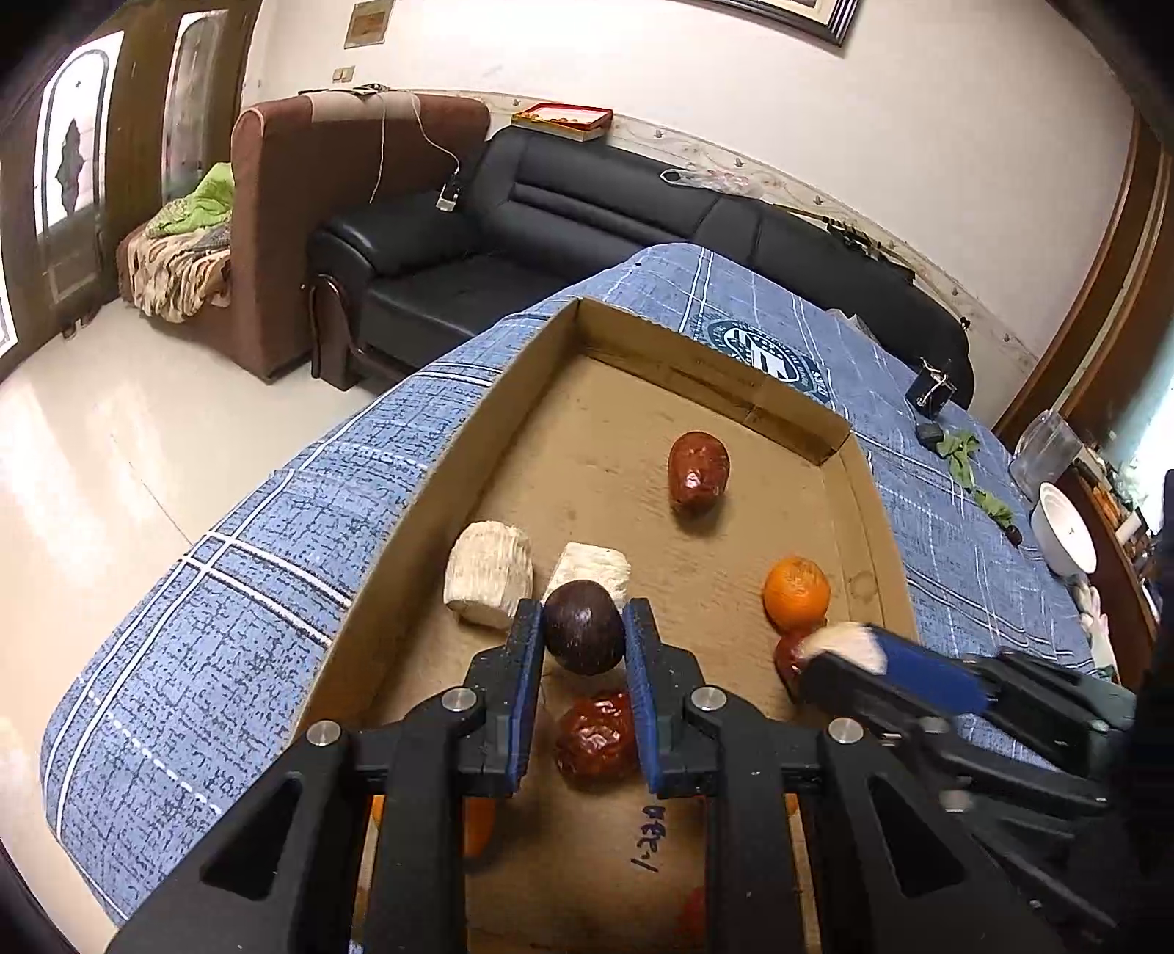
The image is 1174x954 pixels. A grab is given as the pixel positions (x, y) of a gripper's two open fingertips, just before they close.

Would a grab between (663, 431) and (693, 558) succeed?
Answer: Yes

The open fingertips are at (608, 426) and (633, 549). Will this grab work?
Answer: No

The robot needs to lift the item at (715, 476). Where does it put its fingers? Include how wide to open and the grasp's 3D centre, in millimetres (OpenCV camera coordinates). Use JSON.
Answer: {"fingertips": [[639, 478], [733, 500]], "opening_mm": 51, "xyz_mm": [49, -2, 211]}

